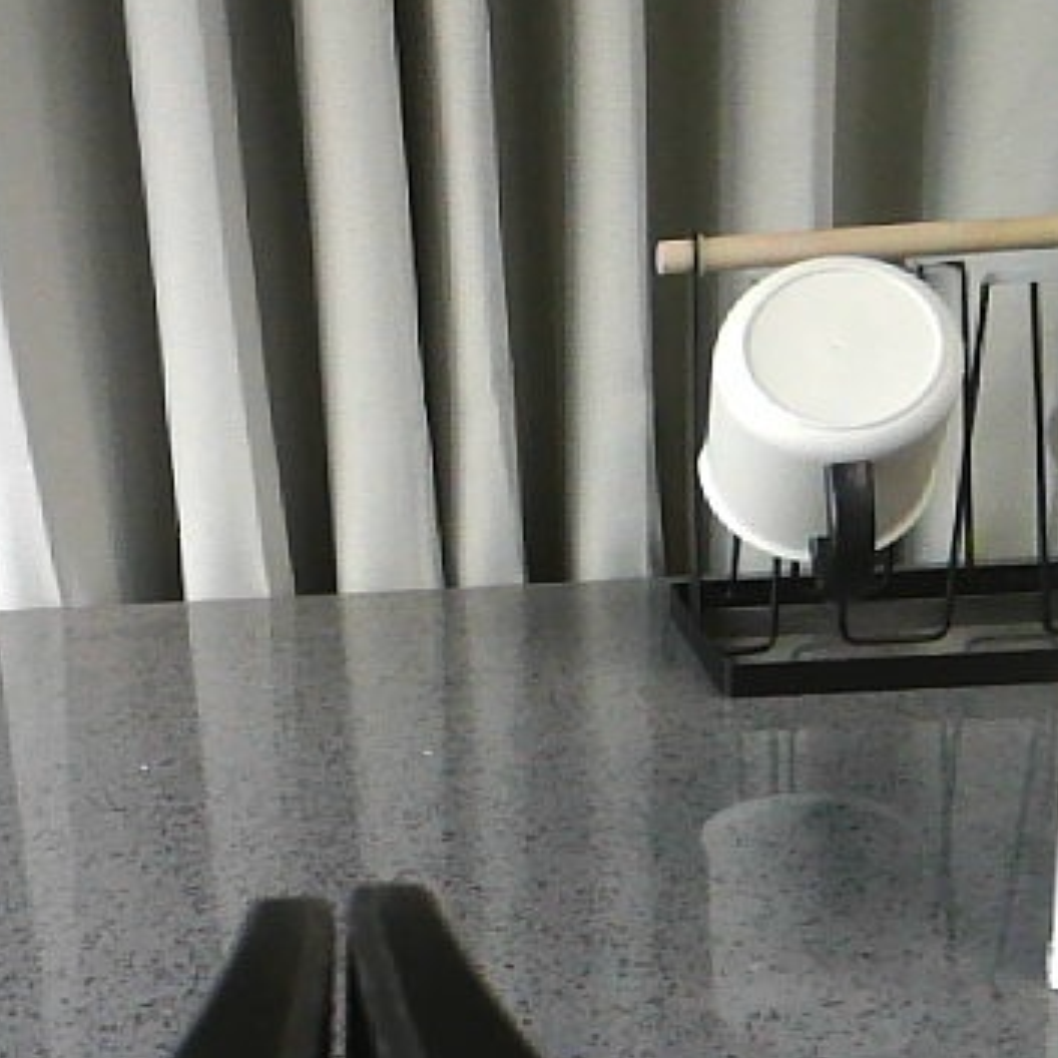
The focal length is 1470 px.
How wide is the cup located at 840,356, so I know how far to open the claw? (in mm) I'd estimate 84 millimetres.
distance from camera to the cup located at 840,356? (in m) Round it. About 0.54 metres.
